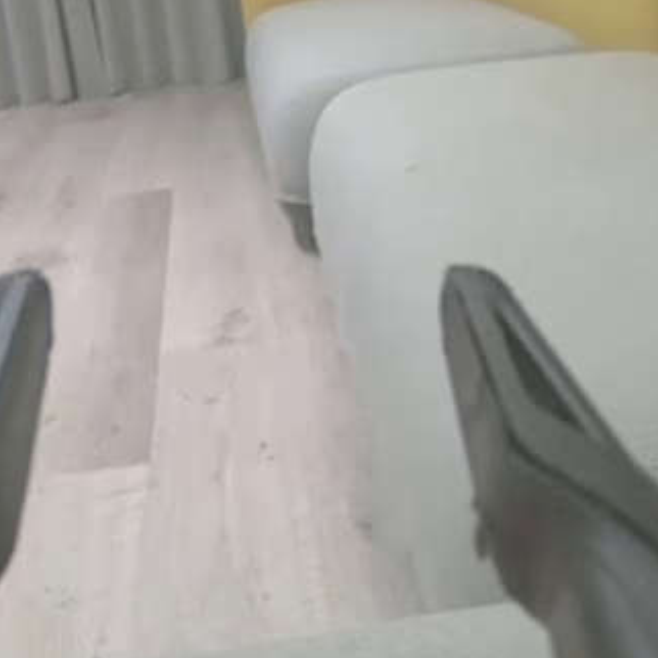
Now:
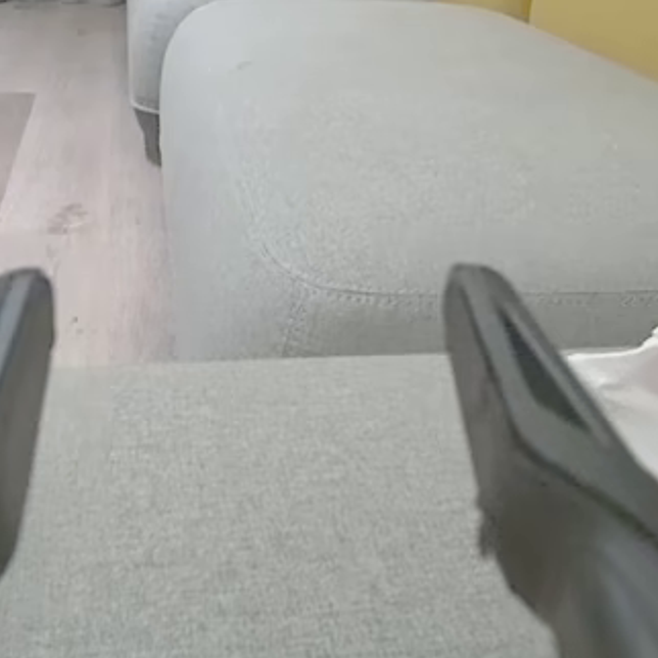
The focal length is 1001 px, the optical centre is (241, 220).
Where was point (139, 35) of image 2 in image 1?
[274, 122]
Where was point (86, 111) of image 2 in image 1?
[226, 202]
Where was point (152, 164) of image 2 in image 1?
[307, 256]
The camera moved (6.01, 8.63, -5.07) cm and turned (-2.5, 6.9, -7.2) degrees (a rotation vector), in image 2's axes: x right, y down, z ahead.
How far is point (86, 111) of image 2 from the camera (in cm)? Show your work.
Same point in image 1: (226, 202)
Lens distortion: small
With the camera's turn undone = (226, 202) rotated by (2.5, -6.9, 7.2) degrees = (110, 149)
Parallax in y = 149 - 111 = 38 px
Pixels from centre = 149 - 220 = -71 px
Depth = (focal length * move down - pixels from centre * move ahead) / parallax = (1001 * 8.63 - (-71) * (-5.07)) / 38 = (8638.63 - 359.97) / 38 = 8278.66 / 38 = 217.9 cm
